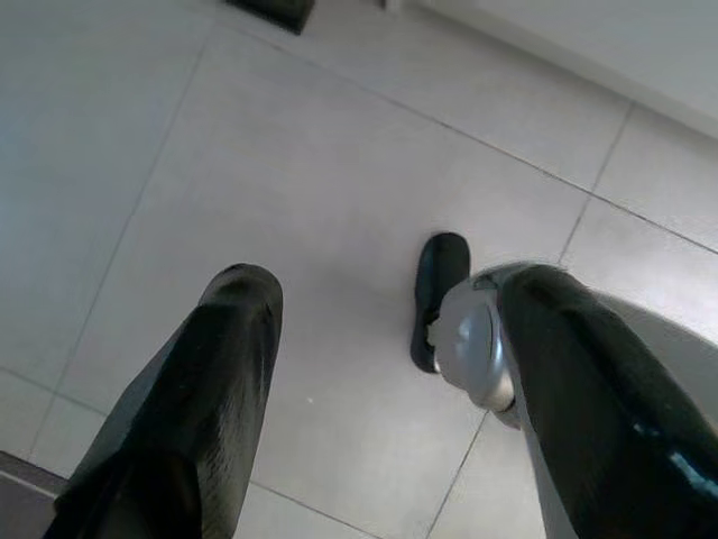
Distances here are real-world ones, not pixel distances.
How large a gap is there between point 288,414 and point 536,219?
0.442m

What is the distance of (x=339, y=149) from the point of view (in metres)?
0.630

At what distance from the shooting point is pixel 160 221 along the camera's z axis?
2.094 ft

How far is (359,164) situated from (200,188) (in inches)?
8.80

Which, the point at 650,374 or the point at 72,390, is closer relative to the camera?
the point at 650,374

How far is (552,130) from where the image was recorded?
636mm

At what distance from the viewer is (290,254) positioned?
635 mm

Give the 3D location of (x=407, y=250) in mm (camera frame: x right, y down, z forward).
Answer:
(62, -24, 636)

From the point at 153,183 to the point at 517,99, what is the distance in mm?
521

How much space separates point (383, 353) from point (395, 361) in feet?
0.068

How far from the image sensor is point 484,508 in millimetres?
660

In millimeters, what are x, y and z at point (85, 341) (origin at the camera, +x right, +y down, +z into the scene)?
(-398, 106, 653)

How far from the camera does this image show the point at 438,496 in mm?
655

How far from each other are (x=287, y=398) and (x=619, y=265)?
50.3 centimetres

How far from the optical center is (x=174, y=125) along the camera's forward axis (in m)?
0.629

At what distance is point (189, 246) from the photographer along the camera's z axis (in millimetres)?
640

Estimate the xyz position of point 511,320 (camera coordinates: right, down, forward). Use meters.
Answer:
(0.032, 0.011, 0.100)

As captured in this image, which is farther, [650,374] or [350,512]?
[350,512]

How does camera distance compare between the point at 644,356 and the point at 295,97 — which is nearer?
the point at 644,356

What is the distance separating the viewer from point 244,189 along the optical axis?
2.077 feet

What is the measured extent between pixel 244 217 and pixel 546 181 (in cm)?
42.5
